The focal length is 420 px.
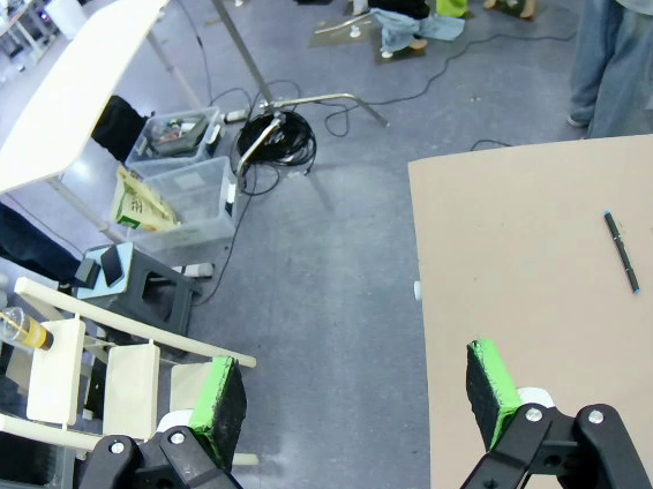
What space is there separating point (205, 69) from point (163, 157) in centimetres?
90.6

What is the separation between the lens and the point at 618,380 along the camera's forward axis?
1.380 ft

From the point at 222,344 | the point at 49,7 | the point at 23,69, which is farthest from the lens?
the point at 23,69

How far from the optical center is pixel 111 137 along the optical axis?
6.926 feet

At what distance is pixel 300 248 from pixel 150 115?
164.4 centimetres

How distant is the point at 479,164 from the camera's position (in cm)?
62.9

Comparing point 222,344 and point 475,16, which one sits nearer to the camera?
point 222,344

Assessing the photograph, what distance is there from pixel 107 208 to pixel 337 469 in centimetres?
190.6

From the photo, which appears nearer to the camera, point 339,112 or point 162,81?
point 339,112

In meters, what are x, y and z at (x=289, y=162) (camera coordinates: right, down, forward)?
(-0.178, -0.390, 1.948)

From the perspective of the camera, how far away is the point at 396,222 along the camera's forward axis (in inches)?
64.04

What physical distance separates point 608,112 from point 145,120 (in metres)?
2.365

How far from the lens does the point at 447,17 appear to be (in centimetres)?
210.5

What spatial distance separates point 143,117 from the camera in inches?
89.97

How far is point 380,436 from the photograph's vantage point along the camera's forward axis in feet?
4.124

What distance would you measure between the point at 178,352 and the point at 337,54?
1.802 meters

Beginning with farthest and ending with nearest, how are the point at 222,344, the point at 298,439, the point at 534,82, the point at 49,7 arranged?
the point at 49,7, the point at 534,82, the point at 222,344, the point at 298,439

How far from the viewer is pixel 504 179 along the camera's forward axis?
0.604 metres

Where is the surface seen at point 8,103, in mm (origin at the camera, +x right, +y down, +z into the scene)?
(-4176, -1844, 4131)

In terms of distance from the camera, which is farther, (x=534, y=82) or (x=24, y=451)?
(x=534, y=82)

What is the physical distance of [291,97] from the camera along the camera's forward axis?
218.3 centimetres

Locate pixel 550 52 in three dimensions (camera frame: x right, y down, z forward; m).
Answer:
(1.187, -1.023, 1.838)

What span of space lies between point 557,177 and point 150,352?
3.845ft
